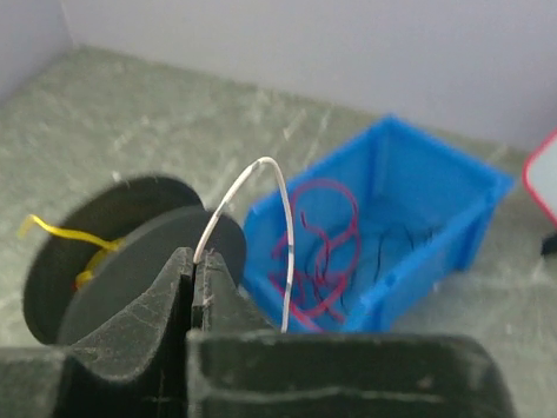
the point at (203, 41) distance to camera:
83.1 cm
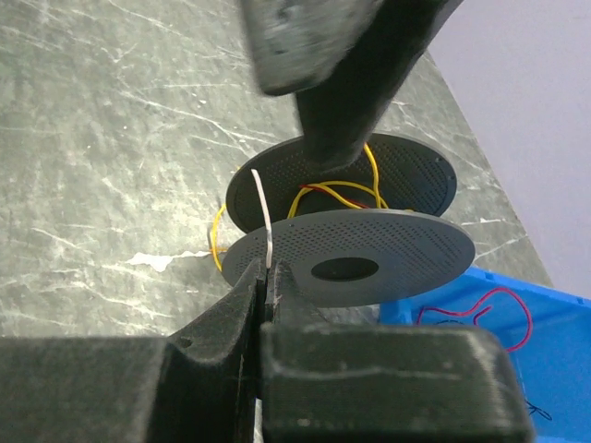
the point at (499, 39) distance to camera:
67.8 cm
